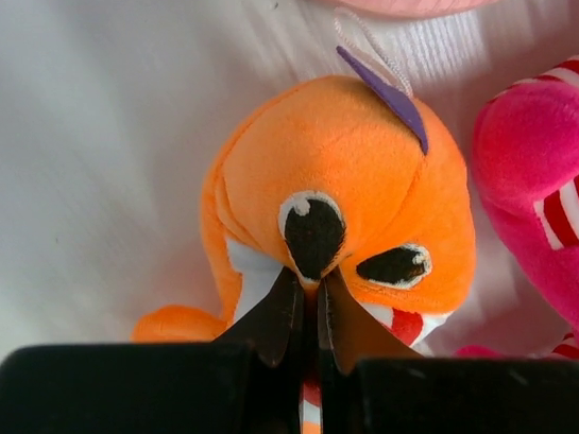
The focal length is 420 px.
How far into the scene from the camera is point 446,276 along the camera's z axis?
0.14 metres

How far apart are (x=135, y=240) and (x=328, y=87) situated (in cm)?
11.4

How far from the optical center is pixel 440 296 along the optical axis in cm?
14.8

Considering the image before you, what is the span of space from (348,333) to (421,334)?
0.08 meters

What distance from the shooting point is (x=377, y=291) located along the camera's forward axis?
141mm

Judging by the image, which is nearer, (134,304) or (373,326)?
(373,326)

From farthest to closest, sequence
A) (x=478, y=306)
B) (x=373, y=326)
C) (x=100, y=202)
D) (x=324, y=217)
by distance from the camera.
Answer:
(x=478, y=306) > (x=100, y=202) > (x=324, y=217) > (x=373, y=326)

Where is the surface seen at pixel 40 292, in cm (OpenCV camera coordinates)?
(-11.2, 3.4, 19.2)

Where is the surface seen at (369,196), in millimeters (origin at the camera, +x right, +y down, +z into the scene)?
(23, -6, 119)

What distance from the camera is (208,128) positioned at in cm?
17.7

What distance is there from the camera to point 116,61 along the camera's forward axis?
163 mm

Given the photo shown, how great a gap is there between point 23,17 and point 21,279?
0.356 ft

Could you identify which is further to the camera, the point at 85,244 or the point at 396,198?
the point at 85,244

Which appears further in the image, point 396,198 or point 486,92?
point 486,92

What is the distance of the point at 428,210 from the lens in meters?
0.13

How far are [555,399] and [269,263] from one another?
105 millimetres

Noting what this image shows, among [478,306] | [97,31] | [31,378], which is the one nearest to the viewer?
[31,378]

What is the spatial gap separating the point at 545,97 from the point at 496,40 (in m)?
0.08

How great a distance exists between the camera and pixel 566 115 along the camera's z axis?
115 millimetres

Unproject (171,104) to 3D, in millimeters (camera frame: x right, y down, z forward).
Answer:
(-48, -46, 172)

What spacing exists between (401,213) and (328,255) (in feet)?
0.10

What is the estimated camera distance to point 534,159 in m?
0.12

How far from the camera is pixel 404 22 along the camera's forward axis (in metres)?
0.17
